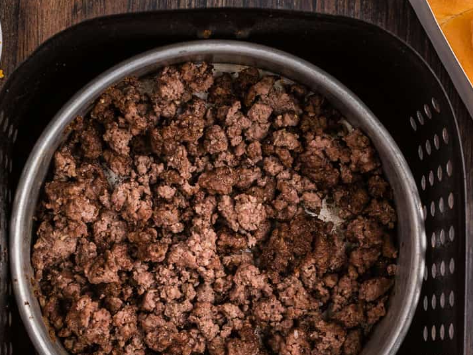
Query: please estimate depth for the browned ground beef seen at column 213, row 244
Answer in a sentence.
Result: In camera coordinates, the browned ground beef seen at column 213, row 244 has a depth of 46.4 centimetres.
